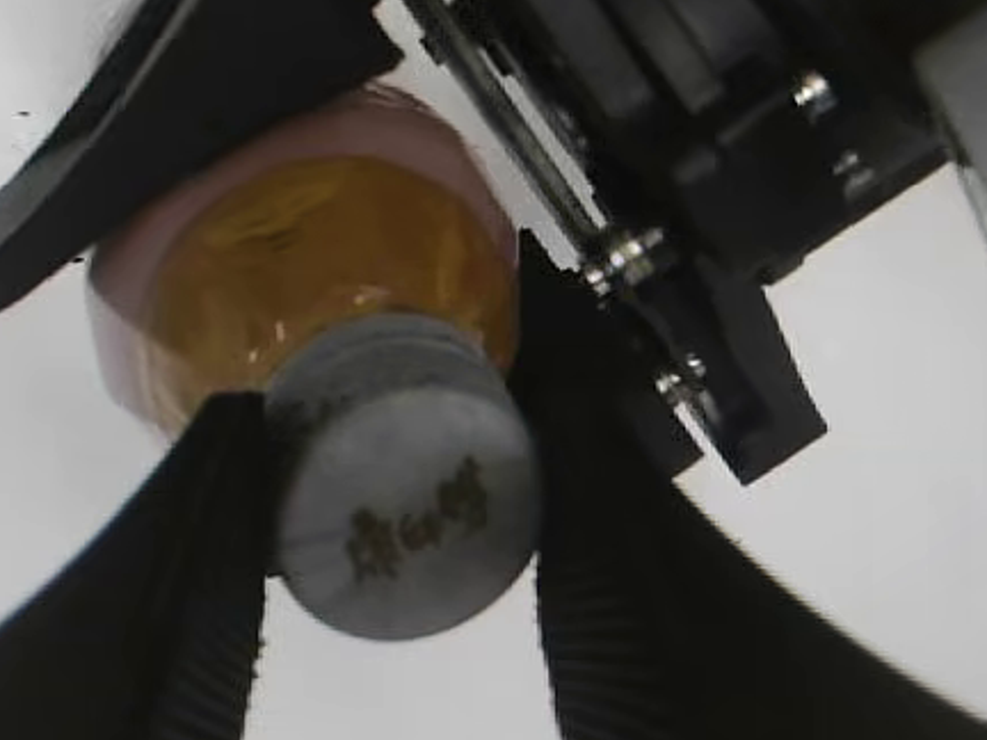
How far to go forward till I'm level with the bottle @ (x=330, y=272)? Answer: 2.0 cm
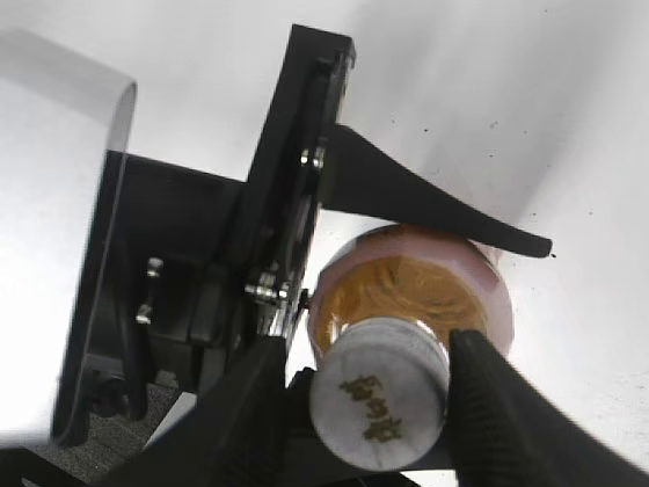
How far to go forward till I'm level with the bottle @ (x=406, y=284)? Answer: 3.5 cm
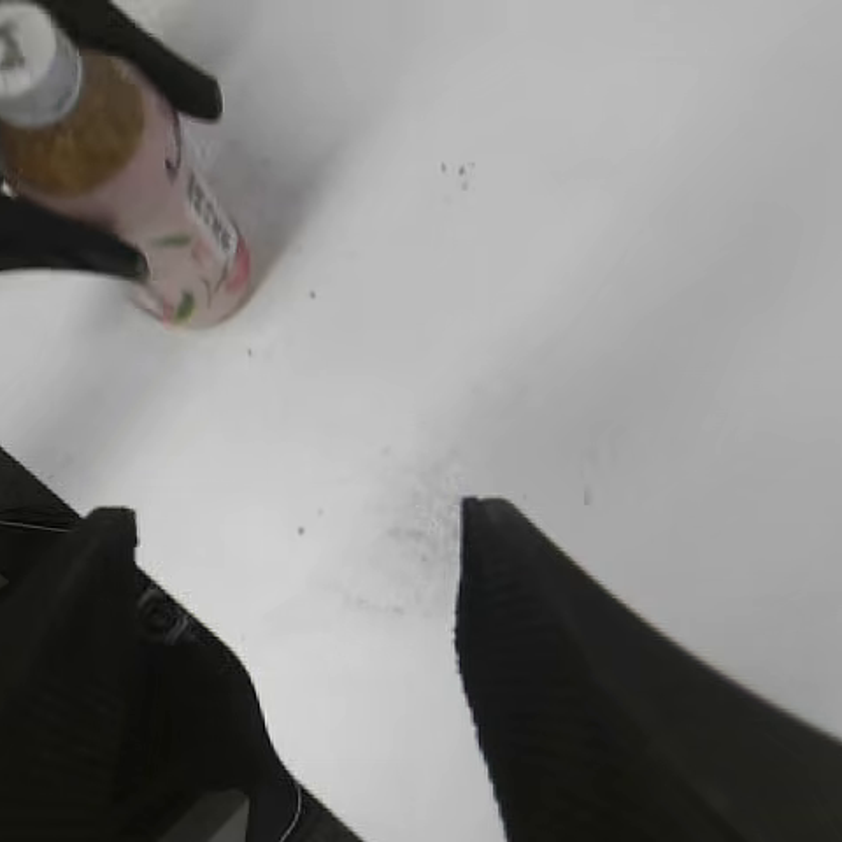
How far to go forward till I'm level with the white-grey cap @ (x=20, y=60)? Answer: 16.1 cm
